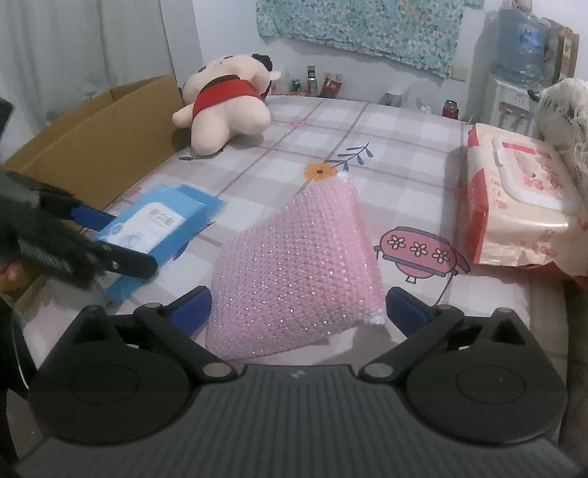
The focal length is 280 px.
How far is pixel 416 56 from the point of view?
1220 millimetres

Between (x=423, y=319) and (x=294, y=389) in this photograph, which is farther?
(x=423, y=319)

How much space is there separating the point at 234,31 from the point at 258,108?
1608mm

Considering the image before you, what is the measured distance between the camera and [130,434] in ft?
0.116

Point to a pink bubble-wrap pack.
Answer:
(297, 261)

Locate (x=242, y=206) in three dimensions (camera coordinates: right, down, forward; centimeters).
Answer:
(-5.4, -2.5, 25.3)

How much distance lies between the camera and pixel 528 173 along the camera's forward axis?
0.578ft

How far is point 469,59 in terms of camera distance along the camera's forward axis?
42.25 inches

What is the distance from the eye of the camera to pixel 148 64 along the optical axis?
1276 mm

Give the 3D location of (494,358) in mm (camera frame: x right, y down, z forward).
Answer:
(55, 35, 57)

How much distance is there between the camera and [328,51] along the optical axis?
1.455 meters

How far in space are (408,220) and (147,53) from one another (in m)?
1.813

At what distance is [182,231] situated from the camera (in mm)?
215

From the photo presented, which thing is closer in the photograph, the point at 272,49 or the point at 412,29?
the point at 412,29

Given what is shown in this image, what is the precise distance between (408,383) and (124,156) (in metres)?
0.381

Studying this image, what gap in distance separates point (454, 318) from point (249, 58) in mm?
420

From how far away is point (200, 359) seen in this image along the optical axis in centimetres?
6.6

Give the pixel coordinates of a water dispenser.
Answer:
(515, 74)

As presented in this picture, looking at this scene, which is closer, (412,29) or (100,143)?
(100,143)
